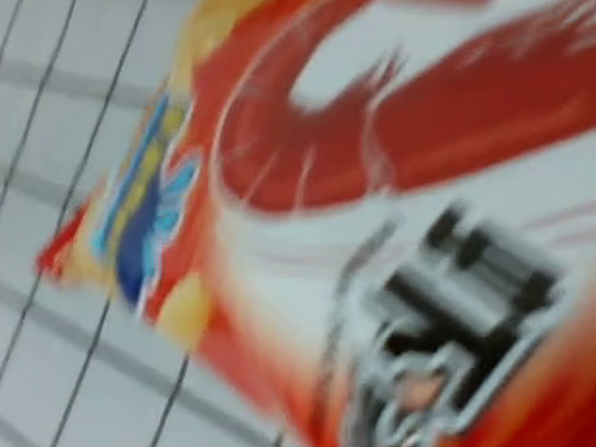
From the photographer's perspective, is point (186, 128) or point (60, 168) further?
point (60, 168)

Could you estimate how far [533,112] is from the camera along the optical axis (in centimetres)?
16.6

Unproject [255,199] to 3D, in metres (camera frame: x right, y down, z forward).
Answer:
(-0.007, -0.004, 0.200)

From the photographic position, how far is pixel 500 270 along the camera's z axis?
0.15 metres

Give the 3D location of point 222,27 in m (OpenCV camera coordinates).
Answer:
(-0.015, -0.039, 0.238)

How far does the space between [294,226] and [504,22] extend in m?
0.04

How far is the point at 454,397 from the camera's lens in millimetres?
150

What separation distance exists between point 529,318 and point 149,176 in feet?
0.35

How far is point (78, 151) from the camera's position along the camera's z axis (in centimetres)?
37.3

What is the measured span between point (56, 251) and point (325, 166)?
10.9 cm

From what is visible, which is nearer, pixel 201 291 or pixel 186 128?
pixel 201 291

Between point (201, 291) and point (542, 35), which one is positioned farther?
point (201, 291)

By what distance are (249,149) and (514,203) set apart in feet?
0.20

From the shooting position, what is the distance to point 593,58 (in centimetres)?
16.6

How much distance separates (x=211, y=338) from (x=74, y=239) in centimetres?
7.2

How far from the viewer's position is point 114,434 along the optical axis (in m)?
0.31

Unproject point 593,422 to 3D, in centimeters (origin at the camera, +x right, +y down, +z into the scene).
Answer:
(3.5, 2.4, 14.0)

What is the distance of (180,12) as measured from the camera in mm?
355

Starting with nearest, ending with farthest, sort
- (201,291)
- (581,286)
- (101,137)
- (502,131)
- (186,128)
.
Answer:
(581,286), (502,131), (201,291), (186,128), (101,137)

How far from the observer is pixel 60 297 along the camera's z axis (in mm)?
353

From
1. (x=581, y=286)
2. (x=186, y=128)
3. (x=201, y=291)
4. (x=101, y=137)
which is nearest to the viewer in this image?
(x=581, y=286)

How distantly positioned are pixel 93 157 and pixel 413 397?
228 millimetres

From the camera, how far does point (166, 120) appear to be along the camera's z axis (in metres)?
0.24
